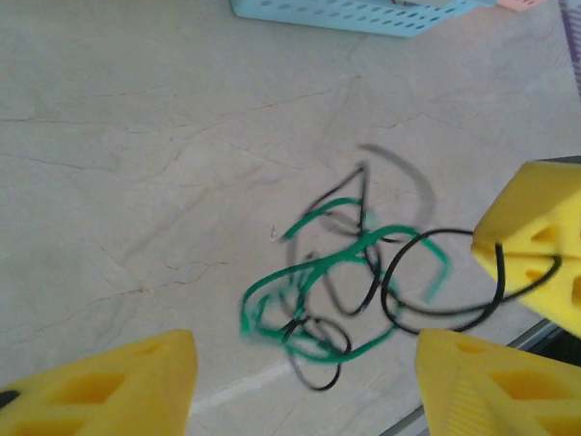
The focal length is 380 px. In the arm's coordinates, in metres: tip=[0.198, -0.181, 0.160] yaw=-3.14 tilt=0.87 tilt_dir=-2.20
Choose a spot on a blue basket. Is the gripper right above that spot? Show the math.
Blue basket: pixel (313, 4)
Going straight down, the gripper lands at: (156, 315)
Offset right in the image: about 0.078 m
Offset up in the image: about 0.205 m
Image right, in the arm's axes = (cos(yaw), sin(yaw)) = (cos(-3.14), sin(-3.14)) = (-1.000, -0.002)
Image up, in the arm's axes = (-sin(yaw), cos(yaw)) = (0.002, -1.000)
Move = offset right * image right + offset up * image up = 0.078 * (-1.000, -0.002) + 0.205 * (0.002, -1.000) = (-0.078, -0.205) m
New position = tip + move = (0.198, -0.181) + (-0.078, -0.205) = (0.120, -0.386) m
Length of the move = sqrt((-0.078)^2 + (-0.205)^2) = 0.219 m
Lined up (within 0.02 m)? 0.219 >= 0.02, so no
